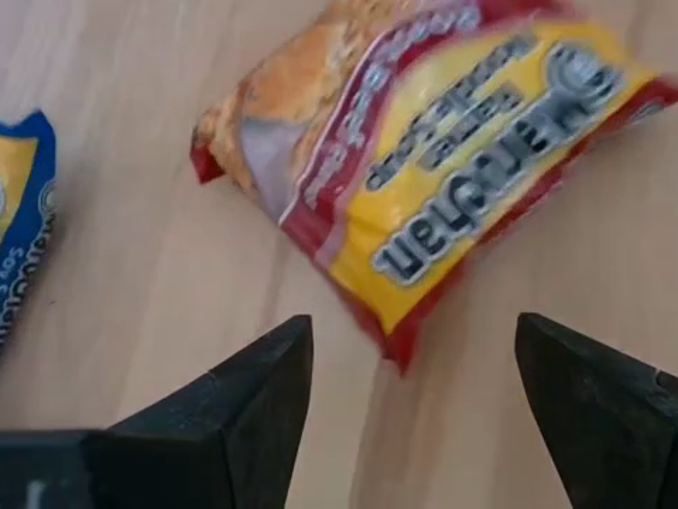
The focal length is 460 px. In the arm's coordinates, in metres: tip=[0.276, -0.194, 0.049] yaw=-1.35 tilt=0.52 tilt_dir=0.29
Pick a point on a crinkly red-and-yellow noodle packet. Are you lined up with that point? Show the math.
Crinkly red-and-yellow noodle packet: at (441, 168)
Where the gripper would land: (410, 338)
Offset right in the picture ≈ 0.010 m
Offset up in the picture ≈ 0.051 m
Picture right, in the arm's axes = (cos(yaw), sin(yaw)) = (cos(-1.35), sin(-1.35)) = (0.219, -0.976)
Picture up, in the arm's axes = (-sin(yaw), cos(yaw)) = (0.976, 0.219)
Move = offset right × picture right + offset up × picture up = 0.010 × (0.219, -0.976) + 0.051 × (0.976, 0.219) = (0.052, 0.001) m
New position = tip + move = (0.276, -0.194) + (0.052, 0.001) = (0.328, -0.193) m
Length of the move = √(0.052² + 0.001²) = 0.052 m
Lined up (within 0.02 m)? 0.052 ≥ 0.02, so no
